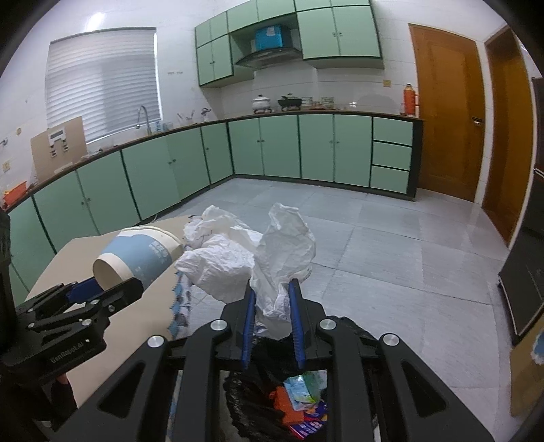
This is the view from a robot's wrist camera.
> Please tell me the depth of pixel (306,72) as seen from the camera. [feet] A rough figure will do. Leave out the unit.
6
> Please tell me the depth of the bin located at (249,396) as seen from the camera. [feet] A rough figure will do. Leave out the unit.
1
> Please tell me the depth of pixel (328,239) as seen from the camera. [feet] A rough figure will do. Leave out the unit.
4
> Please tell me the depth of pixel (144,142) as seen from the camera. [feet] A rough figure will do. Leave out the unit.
5
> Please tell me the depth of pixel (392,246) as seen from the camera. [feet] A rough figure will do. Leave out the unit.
4
